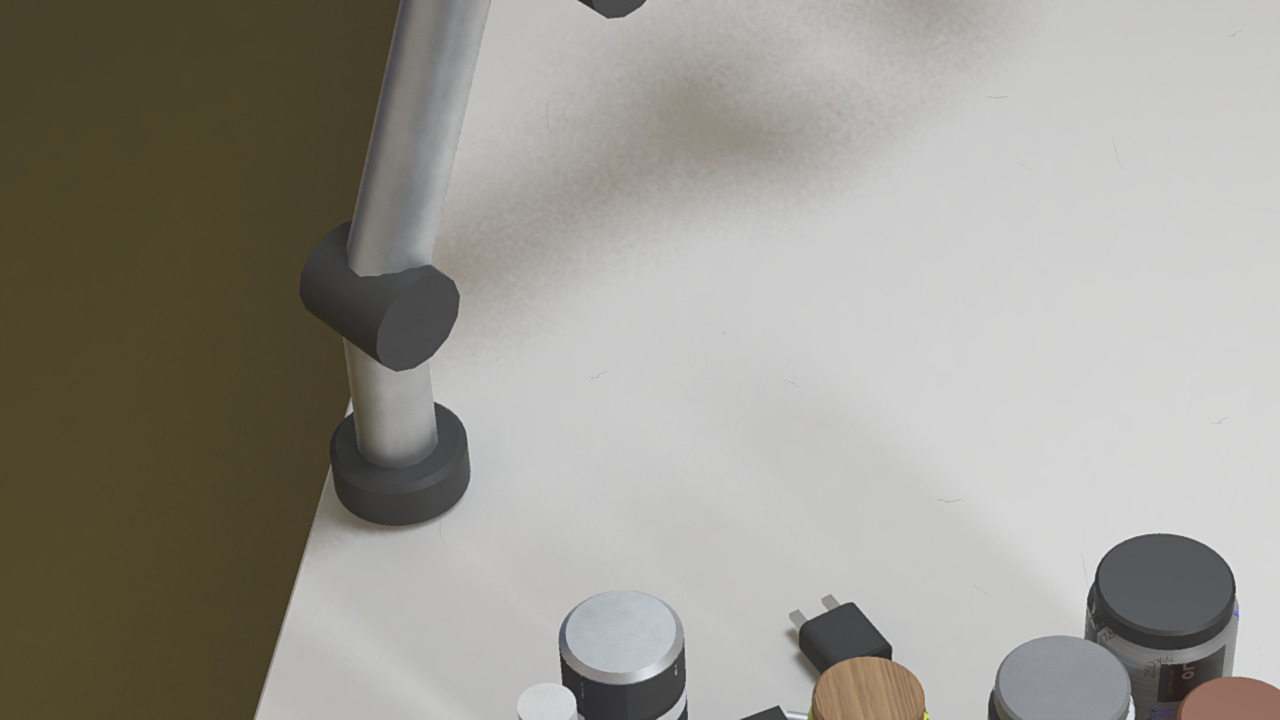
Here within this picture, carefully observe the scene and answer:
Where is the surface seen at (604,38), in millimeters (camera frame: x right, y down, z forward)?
(-25, -222, 2348)

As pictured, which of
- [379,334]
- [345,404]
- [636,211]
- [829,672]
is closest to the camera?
[829,672]

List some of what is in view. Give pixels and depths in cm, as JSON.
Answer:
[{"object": "jar", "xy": [1164, 618], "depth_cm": 173.8}]

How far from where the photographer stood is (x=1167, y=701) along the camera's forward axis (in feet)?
5.78

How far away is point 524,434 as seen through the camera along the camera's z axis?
2.07 m

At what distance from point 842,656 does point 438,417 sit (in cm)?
30.1

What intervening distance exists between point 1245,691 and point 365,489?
0.55m

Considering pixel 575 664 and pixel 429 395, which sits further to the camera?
pixel 429 395

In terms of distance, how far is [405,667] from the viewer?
1.93 m

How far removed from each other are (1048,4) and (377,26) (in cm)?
139.1

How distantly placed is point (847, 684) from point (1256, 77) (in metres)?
0.72

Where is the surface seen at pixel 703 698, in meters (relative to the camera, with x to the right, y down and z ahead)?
(0.036, 0.190, 1.908)

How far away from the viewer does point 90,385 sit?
10.613ft

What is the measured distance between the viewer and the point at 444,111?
1.86 meters

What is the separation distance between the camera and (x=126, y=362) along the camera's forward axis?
325.6cm

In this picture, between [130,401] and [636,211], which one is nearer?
[636,211]

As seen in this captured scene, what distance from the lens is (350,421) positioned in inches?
79.98

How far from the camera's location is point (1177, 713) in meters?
1.77
